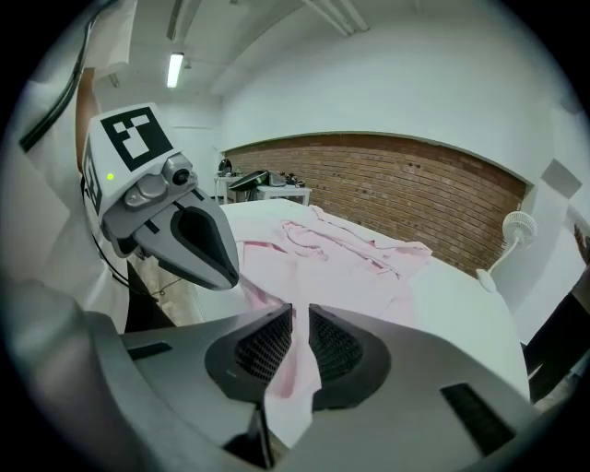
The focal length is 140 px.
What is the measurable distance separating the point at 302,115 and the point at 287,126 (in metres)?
0.29

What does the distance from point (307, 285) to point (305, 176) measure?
180.8cm

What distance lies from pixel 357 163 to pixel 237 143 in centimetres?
265.8

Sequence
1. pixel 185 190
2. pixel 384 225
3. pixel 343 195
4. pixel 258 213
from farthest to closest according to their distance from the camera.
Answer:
pixel 343 195 > pixel 384 225 > pixel 258 213 > pixel 185 190

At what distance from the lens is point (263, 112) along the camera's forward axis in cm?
177.9

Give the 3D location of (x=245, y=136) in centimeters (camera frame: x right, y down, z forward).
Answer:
(-102.5, -201.5, 228.8)

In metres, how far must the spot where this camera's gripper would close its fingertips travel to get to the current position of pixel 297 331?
0.08

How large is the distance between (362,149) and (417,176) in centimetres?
58.7

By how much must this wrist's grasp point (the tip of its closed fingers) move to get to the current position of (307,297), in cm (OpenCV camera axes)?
(2.2, 3.6, 9.8)

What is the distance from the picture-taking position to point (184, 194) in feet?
0.38

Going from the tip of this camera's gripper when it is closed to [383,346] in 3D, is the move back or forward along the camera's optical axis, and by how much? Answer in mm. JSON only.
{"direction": "back", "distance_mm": 56}

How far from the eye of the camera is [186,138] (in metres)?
2.57

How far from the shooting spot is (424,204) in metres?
0.97

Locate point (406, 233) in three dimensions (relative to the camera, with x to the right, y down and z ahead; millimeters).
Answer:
(1043, -55, 1150)

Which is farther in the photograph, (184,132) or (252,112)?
(184,132)

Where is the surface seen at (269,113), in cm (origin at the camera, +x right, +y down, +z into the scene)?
(-43.7, -194.6, 171.0)

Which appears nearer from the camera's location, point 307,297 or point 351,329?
point 351,329

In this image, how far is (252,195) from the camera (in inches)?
58.09

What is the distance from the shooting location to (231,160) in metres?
3.12

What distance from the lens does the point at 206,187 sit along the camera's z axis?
3526 mm

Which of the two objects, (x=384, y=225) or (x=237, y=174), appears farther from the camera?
(x=237, y=174)

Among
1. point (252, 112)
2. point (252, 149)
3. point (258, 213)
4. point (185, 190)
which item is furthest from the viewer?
point (252, 149)

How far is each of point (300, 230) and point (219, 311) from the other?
0.31m

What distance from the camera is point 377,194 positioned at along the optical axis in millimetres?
1246

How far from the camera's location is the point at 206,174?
336.6 centimetres

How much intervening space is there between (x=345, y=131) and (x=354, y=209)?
32.55 inches

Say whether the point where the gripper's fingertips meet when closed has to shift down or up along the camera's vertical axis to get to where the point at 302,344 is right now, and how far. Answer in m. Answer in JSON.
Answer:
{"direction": "down", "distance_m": 0.066}
